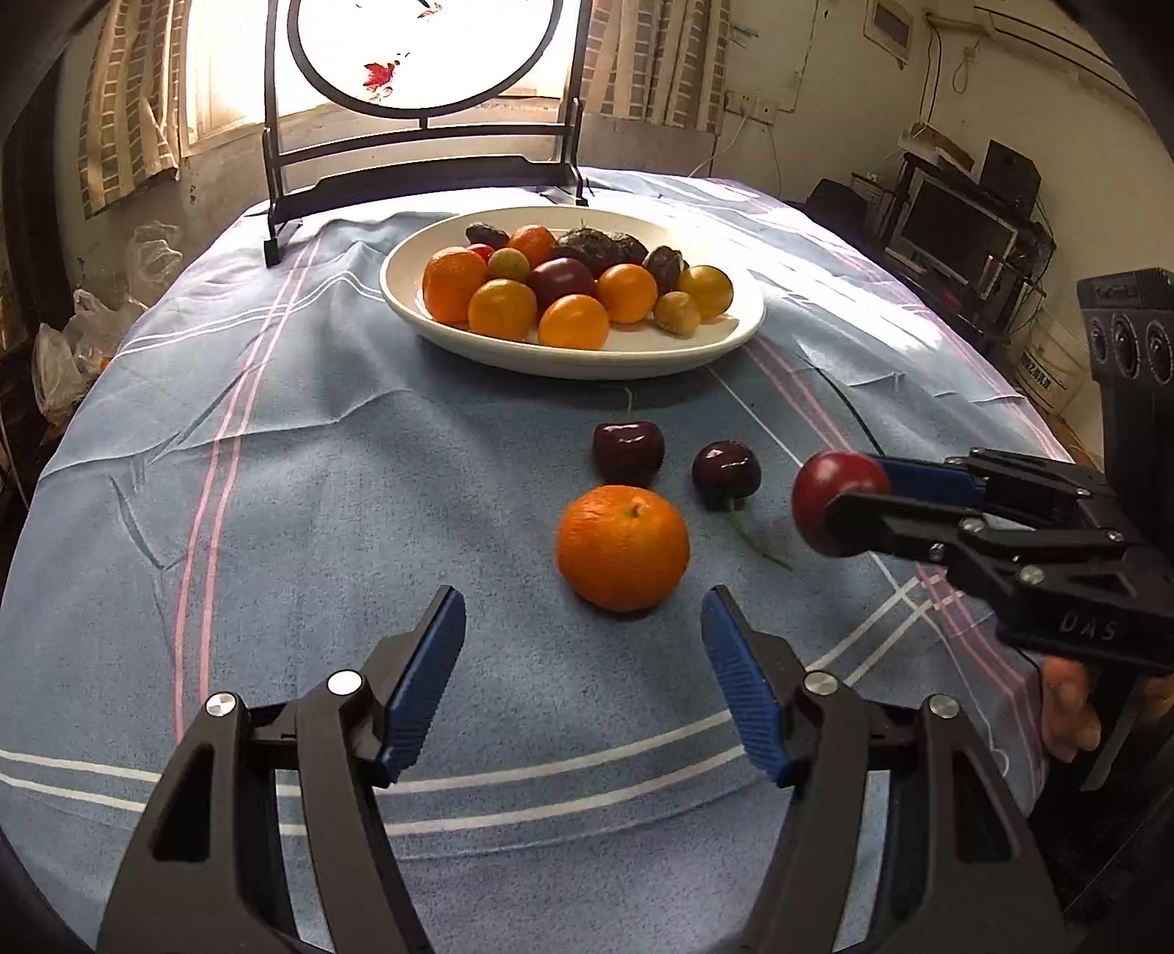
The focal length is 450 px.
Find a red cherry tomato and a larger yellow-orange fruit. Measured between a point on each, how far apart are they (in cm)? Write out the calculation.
Red cherry tomato: at (829, 475), depth ≈ 13.4 cm
Larger yellow-orange fruit: at (621, 544), depth ≈ 13.7 cm
Difference in the image plane ≈ 7.3 cm
Depth difference = 13.7 - 13.4 = 0.3 cm
Distance = √(difference in the image plane² + depth difference²) = √(7.3² + 0.3²) = 7.3 cm
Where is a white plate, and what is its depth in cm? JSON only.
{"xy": [401, 279], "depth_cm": 25.6}
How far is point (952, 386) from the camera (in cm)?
31.6
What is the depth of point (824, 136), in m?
1.024
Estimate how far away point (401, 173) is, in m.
0.388
